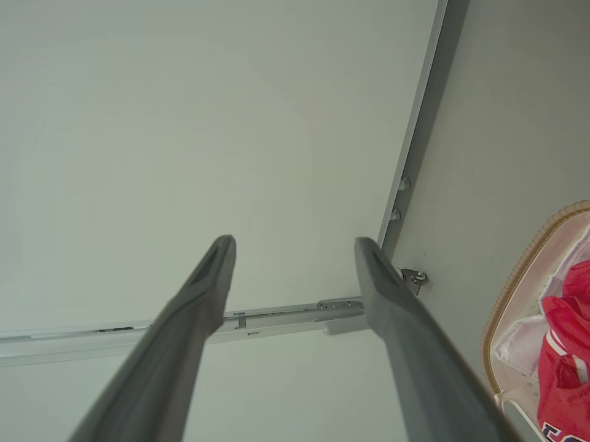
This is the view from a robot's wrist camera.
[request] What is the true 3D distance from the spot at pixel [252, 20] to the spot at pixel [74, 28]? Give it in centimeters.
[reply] Straight line: 28.7 centimeters.
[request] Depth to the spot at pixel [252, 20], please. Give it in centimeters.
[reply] I'd say 49.2 centimeters.
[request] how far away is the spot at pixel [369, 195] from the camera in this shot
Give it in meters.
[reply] 0.729 meters or so.
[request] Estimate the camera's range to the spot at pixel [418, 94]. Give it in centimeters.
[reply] About 61.0 centimeters from the camera.
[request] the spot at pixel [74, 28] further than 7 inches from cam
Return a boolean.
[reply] true
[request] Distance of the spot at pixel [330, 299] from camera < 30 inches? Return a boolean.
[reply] false
